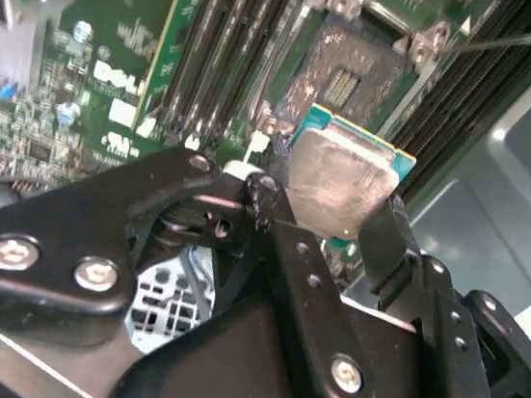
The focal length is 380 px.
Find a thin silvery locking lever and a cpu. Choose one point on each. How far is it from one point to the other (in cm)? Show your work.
Thin silvery locking lever: at (510, 40), depth: about 19.0 cm
Cpu: at (341, 178), depth: about 14.4 cm
Difference across the image: about 11.5 cm
Depth difference = 19.0 - 14.4 = 4.6 cm
Distance = sqrt(difference across the image^2 + depth difference^2) = sqrt(11.5^2 + 4.6^2) = 12.4 cm
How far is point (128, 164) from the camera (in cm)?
9.0
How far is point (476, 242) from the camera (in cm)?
20.5
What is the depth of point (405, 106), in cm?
20.9
